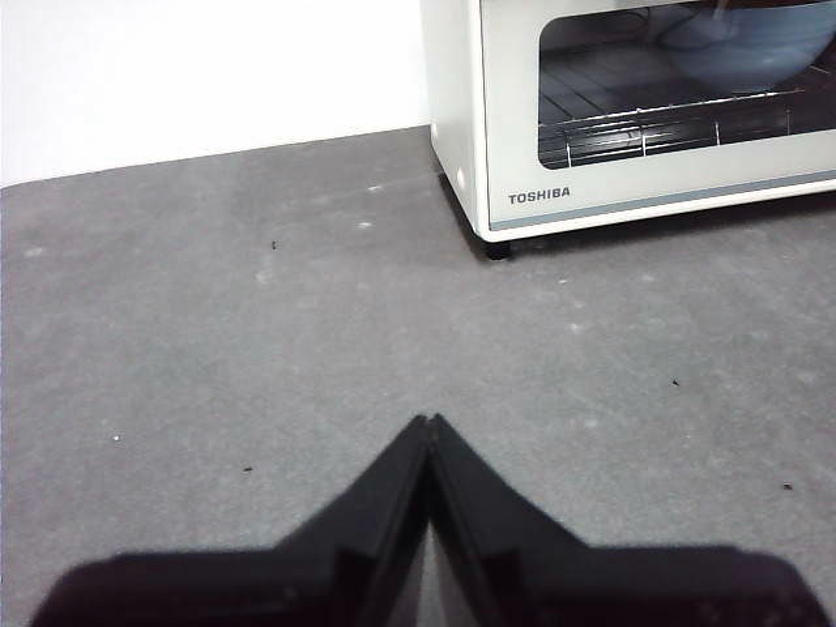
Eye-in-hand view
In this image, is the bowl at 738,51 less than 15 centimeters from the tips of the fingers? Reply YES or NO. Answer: NO.
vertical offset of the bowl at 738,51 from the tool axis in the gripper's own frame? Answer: 9.4 centimeters up.
